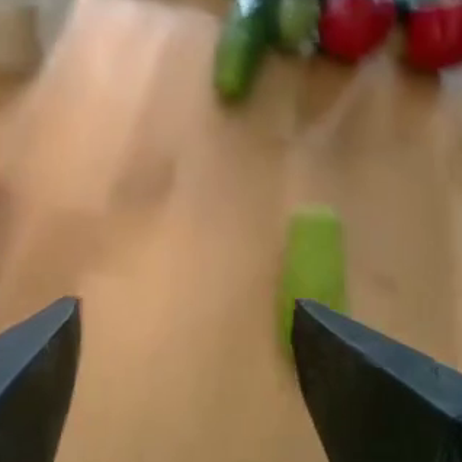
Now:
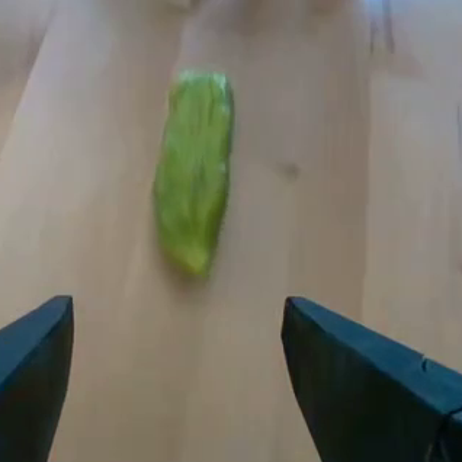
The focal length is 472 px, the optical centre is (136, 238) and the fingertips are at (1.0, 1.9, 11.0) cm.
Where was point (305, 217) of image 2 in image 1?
[401, 321]
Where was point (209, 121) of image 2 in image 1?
[323, 247]
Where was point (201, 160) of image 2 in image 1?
[318, 278]
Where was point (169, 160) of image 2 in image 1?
[290, 279]
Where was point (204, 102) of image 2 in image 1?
[318, 233]
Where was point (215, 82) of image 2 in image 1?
[326, 217]
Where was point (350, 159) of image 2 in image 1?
[439, 271]
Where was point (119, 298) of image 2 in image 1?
[248, 387]
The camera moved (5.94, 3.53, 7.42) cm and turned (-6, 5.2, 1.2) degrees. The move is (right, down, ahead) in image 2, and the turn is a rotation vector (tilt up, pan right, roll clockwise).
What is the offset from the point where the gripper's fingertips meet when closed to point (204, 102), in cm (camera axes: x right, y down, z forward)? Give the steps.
Match in image 1: (318, 233)
Lens distortion: small
Without the rotation = (318, 233) rotated by (6, -5.2, -1.2) degrees = (271, 181)
Shift in y = 181 - 102 = 79 px
Pixels from centre = 181 - 238 = -57 px
Depth = (focal length * move down - pixels from centre * move ahead) / shift = (472 * 3.53 - (-57) * 7.42) / 79 = (1666.16 - (-422.94)) / 79 = 2089.1 / 79 = 26.4 cm
Right of the camera = (x - centre x) * depth / focal length = (204 - 136) * 26.4 / 472 = 3.8 cm
Down from the camera = (y - centre y) * depth / focal length = (102 - 238) * 26.4 / 472 = -7.6 cm
Offset = (right, down, depth) - fingertips = (3.8, -7.6, 26.4) - (1.0, 1.9, 11.0) = (2.8, -9.5, 15.4) cm
Is that point where the fingertips would close? no
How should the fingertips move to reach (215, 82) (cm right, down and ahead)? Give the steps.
Match in image 1: (326, 217)
Lens distortion: small
Without the rotation = (326, 217) rotated by (6, -5.2, -1.2) degrees = (279, 165)
Shift in y = 165 - 82 = 83 px
Pixels from centre = 165 - 238 = -73 px
Depth = (focal length * move down - pixels from centre * move ahead) / shift = (472 * 3.53 - (-73) * 7.42) / 83 = (1666.16 - (-541.66)) / 83 = 2207.82 / 83 = 26.6 cm
Right of the camera = (x - centre x) * depth / focal length = (215 - 136) * 26.6 / 472 = 4.5 cm
Down from the camera = (y - centre y) * depth / focal length = (82 - 238) * 26.6 / 472 = -8.8 cm
Offset = (right, down, depth) - fingertips = (4.5, -8.8, 26.6) - (1.0, 1.9, 11.0) = (3.5, -10.7, 15.6) cm
Is that point where the fingertips would close? no
